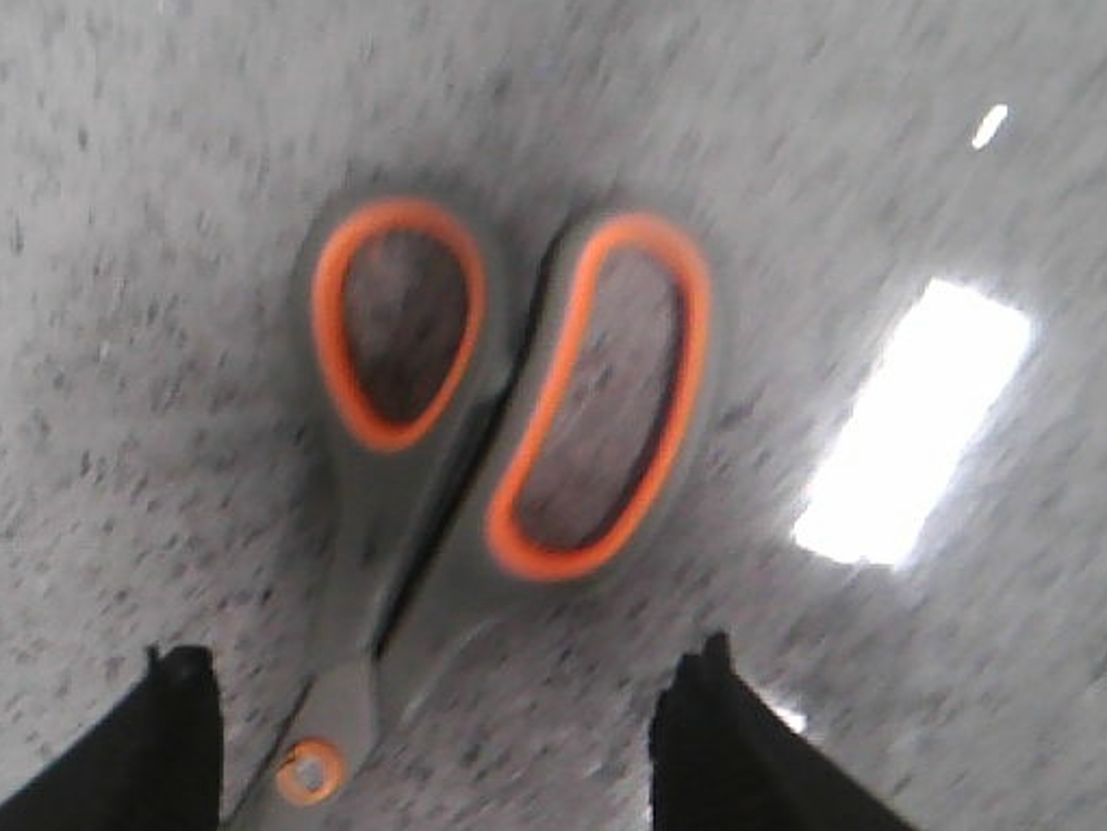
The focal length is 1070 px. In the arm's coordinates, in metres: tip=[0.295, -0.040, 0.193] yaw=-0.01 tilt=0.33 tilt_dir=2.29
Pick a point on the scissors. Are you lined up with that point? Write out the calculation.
Scissors: pixel (435, 554)
Going straight down, the gripper lands at: (524, 569)
Gap right in the image ~ -0.016 m
Gap up in the image ~ 0.001 m
Image right, in the arm's axes = (cos(yaw), sin(yaw)) = (cos(-0.01), sin(-0.01)) = (1.000, -0.010)
Image up, in the arm's axes = (-sin(yaw), cos(yaw)) = (0.010, 1.000)
Move = gap right * image right + gap up * image up = -0.016 * (1.000, -0.010) + 0.001 * (0.010, 1.000) = (-0.016, 0.001) m
New position = tip + move = (0.295, -0.040) + (-0.016, 0.001) = (0.279, -0.039) m
Distance to move = sqrt((-0.016)**2 + 0.001**2) = 0.016 m
Lined up (within 0.02 m)? 0.016 < 0.02, so yes
